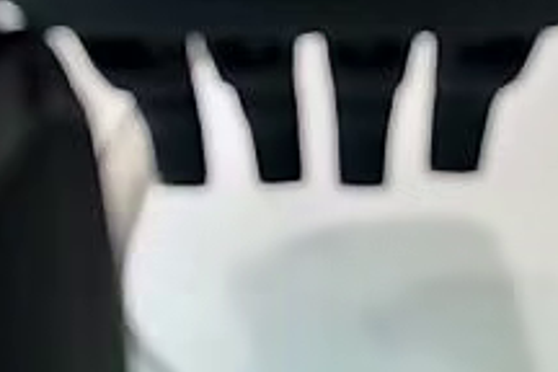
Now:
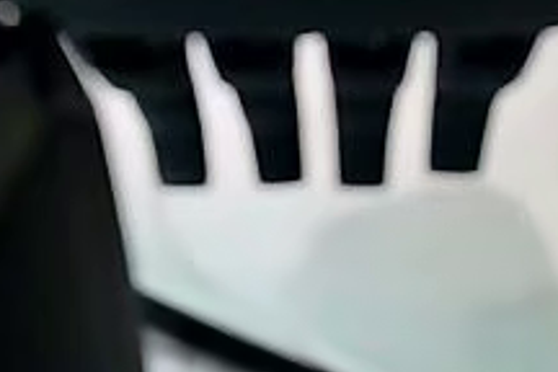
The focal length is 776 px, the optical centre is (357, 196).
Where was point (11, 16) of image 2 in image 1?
on the gripper
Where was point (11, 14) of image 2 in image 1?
on the gripper
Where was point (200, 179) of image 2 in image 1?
on the gripper
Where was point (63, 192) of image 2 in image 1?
on the gripper
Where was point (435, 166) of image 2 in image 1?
on the gripper
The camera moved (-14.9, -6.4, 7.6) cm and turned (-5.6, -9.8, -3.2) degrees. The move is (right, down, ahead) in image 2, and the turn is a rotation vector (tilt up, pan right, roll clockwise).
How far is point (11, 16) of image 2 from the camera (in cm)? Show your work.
In image 1: it moves with the camera, so can't triangulate
Depth ≈ 6.8 cm
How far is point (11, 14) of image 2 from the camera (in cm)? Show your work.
In image 1: it moves with the camera, so can't triangulate
Depth ≈ 6.8 cm
